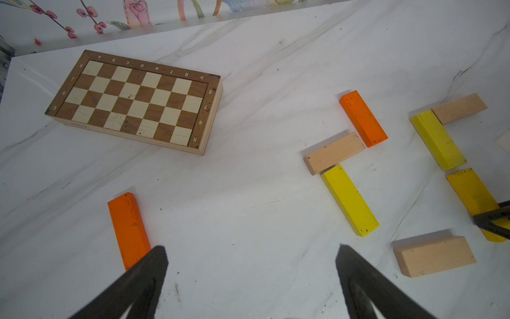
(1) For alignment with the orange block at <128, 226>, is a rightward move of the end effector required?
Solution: No
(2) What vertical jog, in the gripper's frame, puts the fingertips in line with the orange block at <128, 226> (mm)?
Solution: 94 down
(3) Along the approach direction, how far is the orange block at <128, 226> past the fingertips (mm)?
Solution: 107
